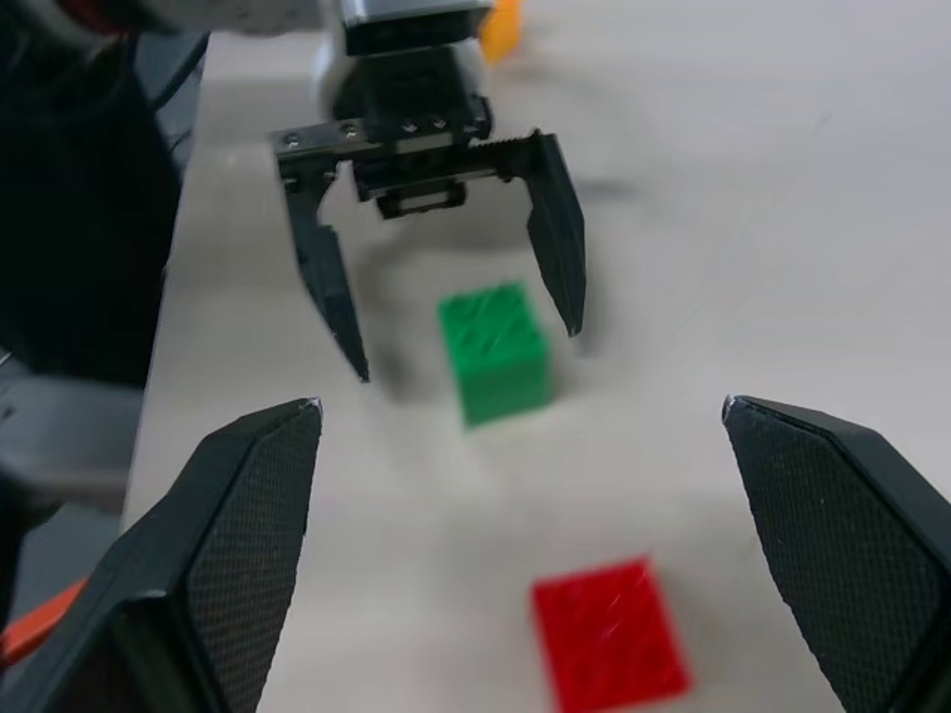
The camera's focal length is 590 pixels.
Operator: How far back from the lens is the red cube at <611, 651>, in centimetres? Tell me briefly.
Robot: It's about 13.6cm away.
Operator: Could you tell me whether the green cube at <497, 358> would fit into a gap 2cm wide? Answer yes or no.
Robot: No
Operator: How far off is the green cube at <497, 358> from whoever took this picture, in centimetres? Tell me briefly.
Robot: Estimated at 18.5cm.
Operator: The green cube at <497, 358> length, in centimetres? Tell me briefly.
Robot: close to 4.4cm
